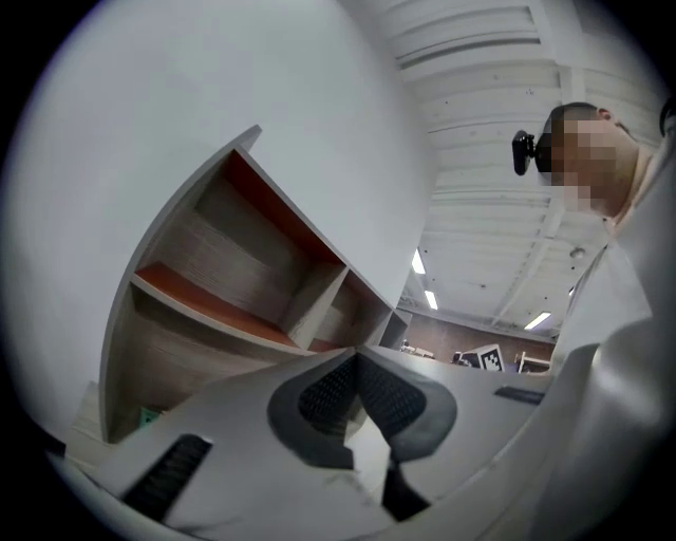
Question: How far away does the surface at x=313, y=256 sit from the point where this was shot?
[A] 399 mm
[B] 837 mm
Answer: A

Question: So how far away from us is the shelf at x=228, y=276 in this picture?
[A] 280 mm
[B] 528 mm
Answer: A

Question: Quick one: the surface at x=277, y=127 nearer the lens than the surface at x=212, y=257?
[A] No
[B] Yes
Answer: A

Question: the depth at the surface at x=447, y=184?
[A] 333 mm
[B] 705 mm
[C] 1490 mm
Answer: C

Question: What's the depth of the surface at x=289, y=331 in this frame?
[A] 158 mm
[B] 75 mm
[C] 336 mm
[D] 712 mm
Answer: C

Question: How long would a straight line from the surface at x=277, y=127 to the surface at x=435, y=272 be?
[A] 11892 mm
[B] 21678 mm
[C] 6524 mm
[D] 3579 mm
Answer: D

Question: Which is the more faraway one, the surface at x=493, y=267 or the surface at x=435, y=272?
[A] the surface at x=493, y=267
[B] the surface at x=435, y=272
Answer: B

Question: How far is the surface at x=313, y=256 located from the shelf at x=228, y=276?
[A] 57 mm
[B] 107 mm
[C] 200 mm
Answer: C

